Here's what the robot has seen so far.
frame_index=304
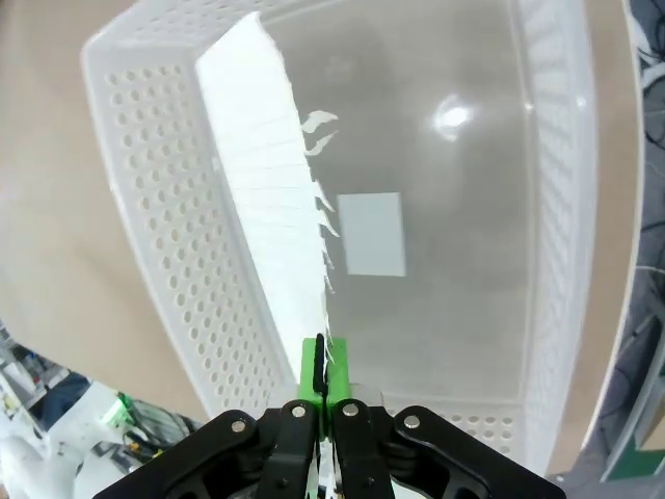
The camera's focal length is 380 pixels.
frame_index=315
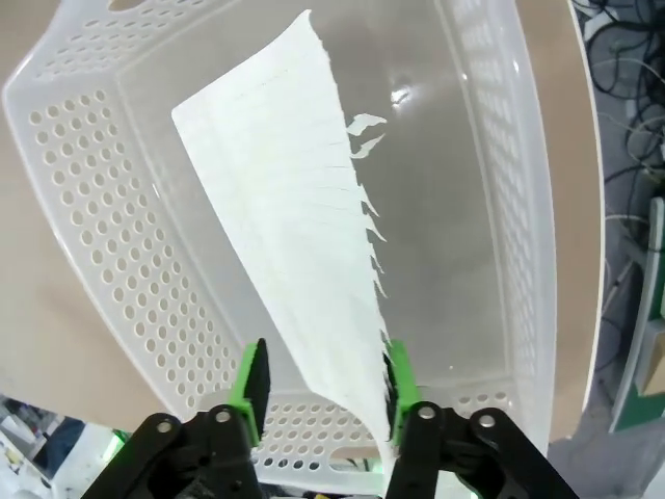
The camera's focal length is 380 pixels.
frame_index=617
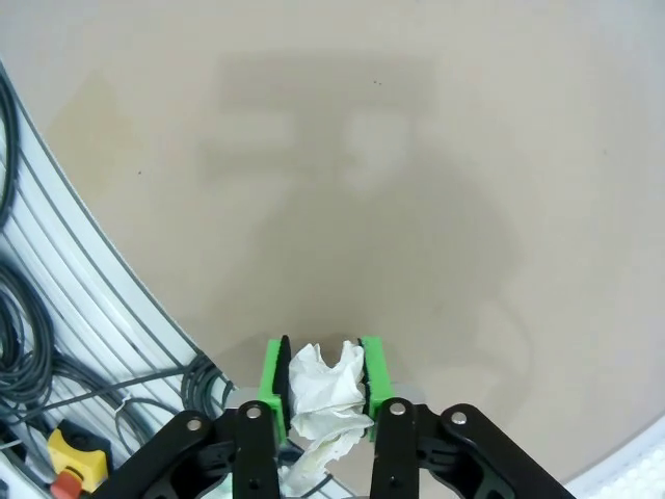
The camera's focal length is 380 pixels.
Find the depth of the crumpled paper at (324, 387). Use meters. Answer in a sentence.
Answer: From where the picture was taken, the crumpled paper at (324, 387) is about 0.123 meters away.
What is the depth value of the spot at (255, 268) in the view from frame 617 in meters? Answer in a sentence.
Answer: The distance between the lens and the spot at (255, 268) in the view from frame 617 is 0.151 meters.
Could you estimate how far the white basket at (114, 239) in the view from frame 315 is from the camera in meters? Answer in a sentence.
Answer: Measured from the camera, the white basket at (114, 239) in the view from frame 315 is 0.185 meters away.
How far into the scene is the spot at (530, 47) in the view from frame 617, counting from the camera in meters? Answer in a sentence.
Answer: By my estimate, the spot at (530, 47) in the view from frame 617 is 0.116 meters from the camera.
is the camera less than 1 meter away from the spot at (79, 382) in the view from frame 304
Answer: No.
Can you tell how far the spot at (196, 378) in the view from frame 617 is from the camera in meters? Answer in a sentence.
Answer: The estimated depth of the spot at (196, 378) in the view from frame 617 from the camera is 0.339 meters.
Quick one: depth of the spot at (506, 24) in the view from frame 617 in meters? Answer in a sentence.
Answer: Looking through the camera, the spot at (506, 24) in the view from frame 617 is about 0.113 meters away.
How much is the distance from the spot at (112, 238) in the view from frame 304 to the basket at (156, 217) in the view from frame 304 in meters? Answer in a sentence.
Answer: A straight line from the spot at (112, 238) in the view from frame 304 to the basket at (156, 217) in the view from frame 304 would be 0.166 meters long.
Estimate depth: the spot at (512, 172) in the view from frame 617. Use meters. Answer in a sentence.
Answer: Seen from the camera, the spot at (512, 172) in the view from frame 617 lies at a depth of 0.135 meters.
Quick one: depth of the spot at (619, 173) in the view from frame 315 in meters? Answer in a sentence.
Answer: The spot at (619, 173) in the view from frame 315 is at a depth of 0.861 meters.
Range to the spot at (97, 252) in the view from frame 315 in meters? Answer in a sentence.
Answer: The distance from the camera to the spot at (97, 252) in the view from frame 315 is 0.173 meters.
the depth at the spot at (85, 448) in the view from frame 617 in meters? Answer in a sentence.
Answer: The camera's distance to the spot at (85, 448) in the view from frame 617 comes out to 0.372 meters.
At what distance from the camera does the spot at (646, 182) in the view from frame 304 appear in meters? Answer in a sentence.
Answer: The distance from the camera to the spot at (646, 182) in the view from frame 304 is 0.778 meters.
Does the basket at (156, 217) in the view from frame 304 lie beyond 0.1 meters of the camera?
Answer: Yes.
